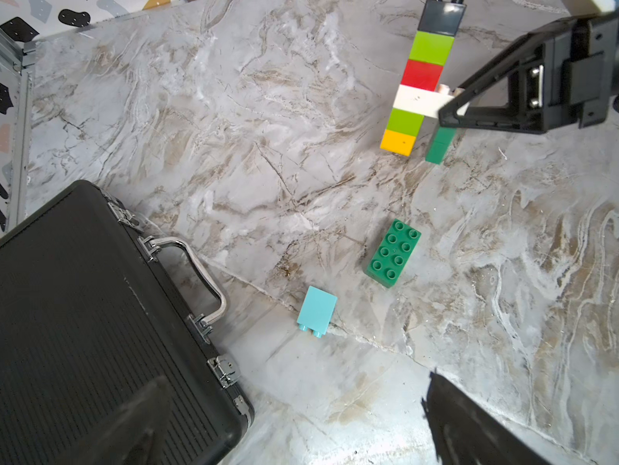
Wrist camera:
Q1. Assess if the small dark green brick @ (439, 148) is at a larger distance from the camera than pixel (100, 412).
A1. yep

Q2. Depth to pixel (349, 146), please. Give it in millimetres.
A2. around 345 mm

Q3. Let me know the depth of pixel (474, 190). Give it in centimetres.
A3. around 32.2 cm

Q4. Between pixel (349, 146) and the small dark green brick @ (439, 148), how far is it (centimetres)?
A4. around 10.7 cm

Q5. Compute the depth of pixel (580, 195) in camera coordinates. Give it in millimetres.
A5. around 317 mm

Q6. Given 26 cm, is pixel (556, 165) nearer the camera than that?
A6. nope

